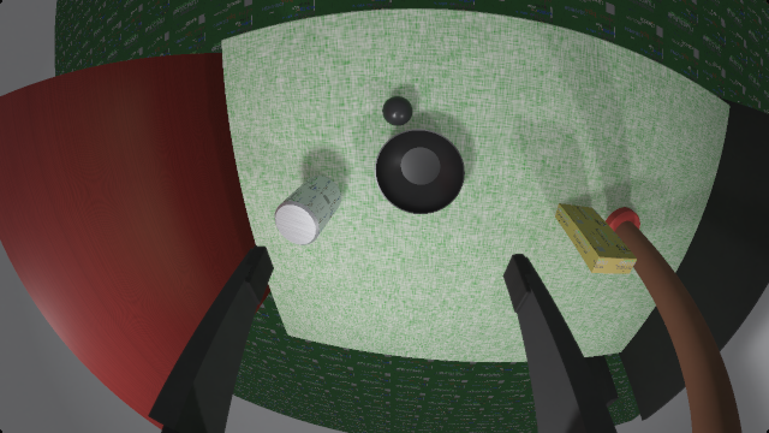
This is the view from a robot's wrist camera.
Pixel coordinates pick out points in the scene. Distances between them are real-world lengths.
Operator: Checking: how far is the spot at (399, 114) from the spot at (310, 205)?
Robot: 17.4 cm
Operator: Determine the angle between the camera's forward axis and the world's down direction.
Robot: 30 degrees
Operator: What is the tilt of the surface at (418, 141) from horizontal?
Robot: 35 degrees
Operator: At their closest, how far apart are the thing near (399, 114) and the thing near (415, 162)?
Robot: 1.0 cm
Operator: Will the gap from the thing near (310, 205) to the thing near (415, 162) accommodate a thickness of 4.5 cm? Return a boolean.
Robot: True
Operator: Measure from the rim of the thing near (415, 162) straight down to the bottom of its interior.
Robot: 3.5 cm
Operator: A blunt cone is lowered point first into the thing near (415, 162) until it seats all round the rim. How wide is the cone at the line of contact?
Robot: 12.7 cm
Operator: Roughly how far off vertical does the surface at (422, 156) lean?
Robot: 90 degrees
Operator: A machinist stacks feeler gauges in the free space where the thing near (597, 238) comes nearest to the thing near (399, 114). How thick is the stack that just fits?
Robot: 28.6 cm
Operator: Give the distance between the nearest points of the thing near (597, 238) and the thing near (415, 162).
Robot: 18.3 cm
